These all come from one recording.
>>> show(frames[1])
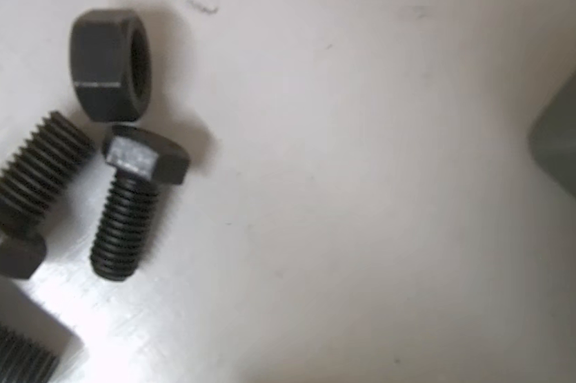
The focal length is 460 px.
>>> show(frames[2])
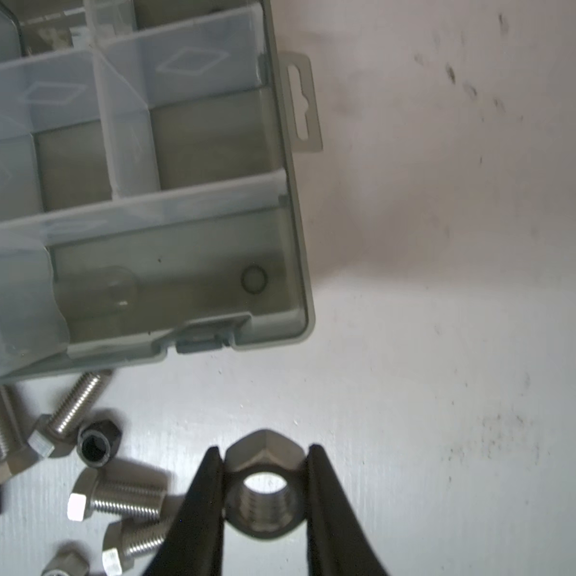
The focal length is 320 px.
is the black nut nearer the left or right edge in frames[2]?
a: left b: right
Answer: a: left
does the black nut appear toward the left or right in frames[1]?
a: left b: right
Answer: a: left
